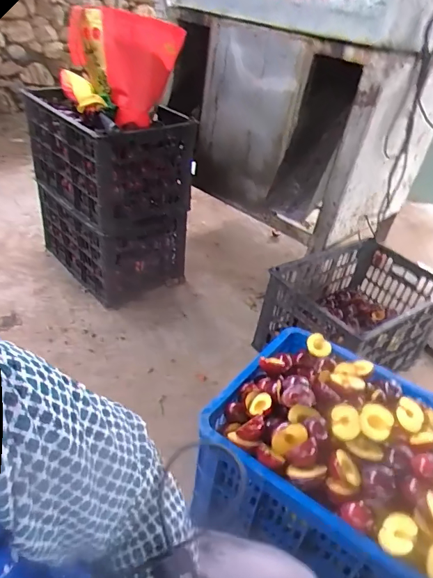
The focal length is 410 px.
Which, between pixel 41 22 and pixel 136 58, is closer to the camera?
pixel 136 58

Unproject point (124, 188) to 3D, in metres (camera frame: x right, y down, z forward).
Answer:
(-0.250, -0.275, 1.123)

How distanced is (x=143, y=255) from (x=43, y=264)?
36.6cm

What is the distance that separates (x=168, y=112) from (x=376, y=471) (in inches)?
42.30

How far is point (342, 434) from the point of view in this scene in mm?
661

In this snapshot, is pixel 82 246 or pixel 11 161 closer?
pixel 82 246

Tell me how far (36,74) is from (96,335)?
5.898ft

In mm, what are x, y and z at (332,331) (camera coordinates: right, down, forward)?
(347, 126, 1232)

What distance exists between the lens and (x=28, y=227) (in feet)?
4.978

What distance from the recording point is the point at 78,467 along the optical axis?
274mm

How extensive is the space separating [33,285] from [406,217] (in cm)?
206.4

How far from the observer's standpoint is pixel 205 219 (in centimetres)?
203.0

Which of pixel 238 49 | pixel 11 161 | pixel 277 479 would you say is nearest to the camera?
pixel 277 479

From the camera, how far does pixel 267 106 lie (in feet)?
4.123

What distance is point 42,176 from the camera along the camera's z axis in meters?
1.285

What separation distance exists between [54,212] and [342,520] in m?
1.190

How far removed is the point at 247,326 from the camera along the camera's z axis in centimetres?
135.9

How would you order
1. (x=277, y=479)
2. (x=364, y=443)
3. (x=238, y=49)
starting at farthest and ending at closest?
(x=238, y=49)
(x=364, y=443)
(x=277, y=479)

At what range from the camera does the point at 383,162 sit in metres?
1.306

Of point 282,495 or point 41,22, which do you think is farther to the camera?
point 41,22

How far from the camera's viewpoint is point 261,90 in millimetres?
1235

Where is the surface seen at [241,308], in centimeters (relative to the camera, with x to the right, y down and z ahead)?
(8.8, 6.8, 145.6)

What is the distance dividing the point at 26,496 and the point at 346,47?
1165 mm
